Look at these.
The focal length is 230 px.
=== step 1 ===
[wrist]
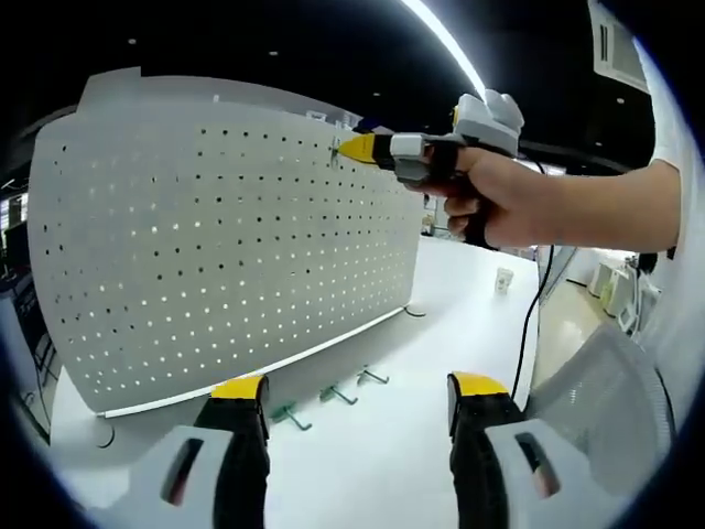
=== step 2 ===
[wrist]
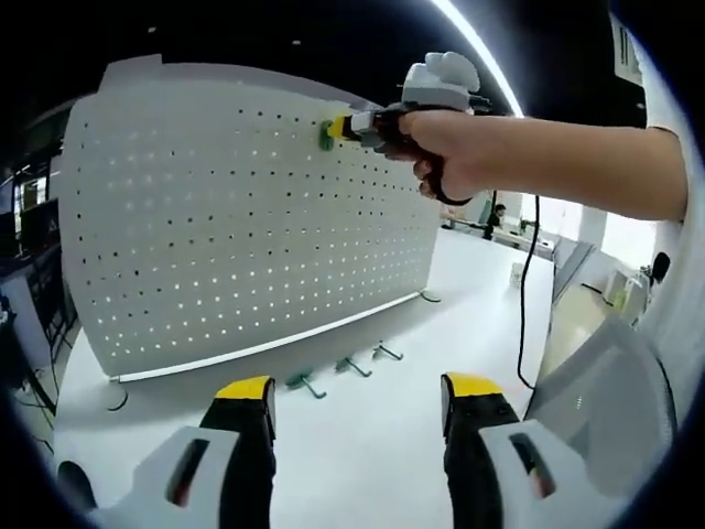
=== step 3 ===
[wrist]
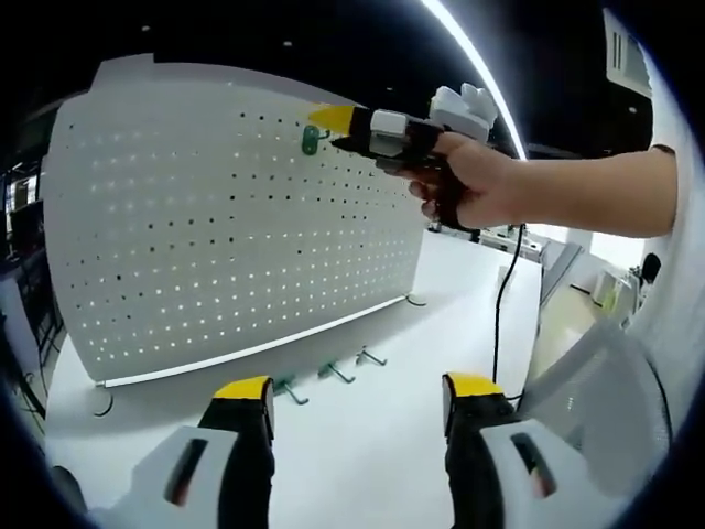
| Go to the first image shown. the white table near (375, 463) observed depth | 19.1 centimetres. |
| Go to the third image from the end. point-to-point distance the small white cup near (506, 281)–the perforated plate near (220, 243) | 87.7 centimetres. |
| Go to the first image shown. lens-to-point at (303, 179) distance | 29.0 centimetres. |
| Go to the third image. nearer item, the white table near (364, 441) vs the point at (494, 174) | The point at (494, 174). |
